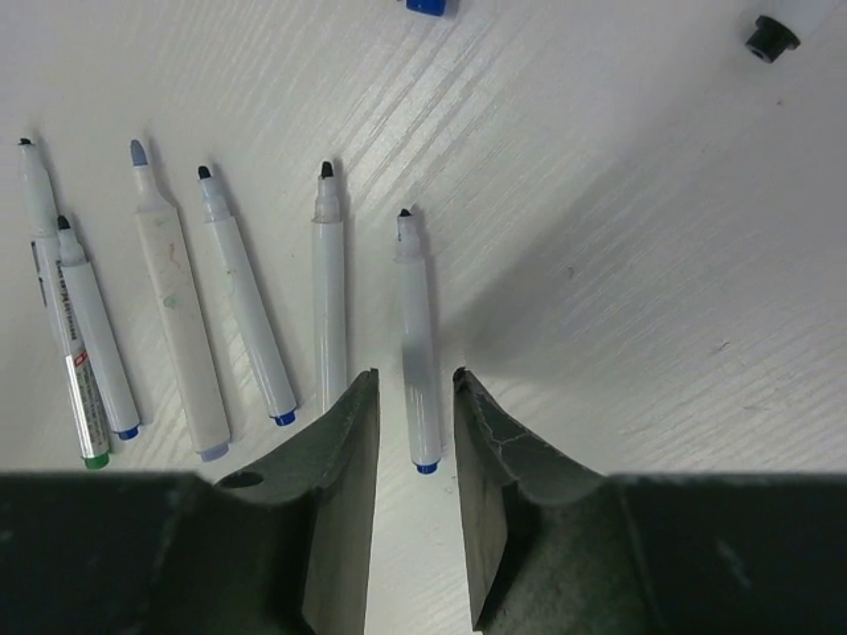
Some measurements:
Should someone push the black cap near (x=772, y=39) leftward, as the camera sees it, to bring it within the gripper's reach?
A) no
B) yes
Answer:
B) yes
To close the horizontal gap between the black cap near (x=772, y=39) and the gripper by moving only the gripper, should it be shifted left or right?
A) left
B) right
Answer:
B) right
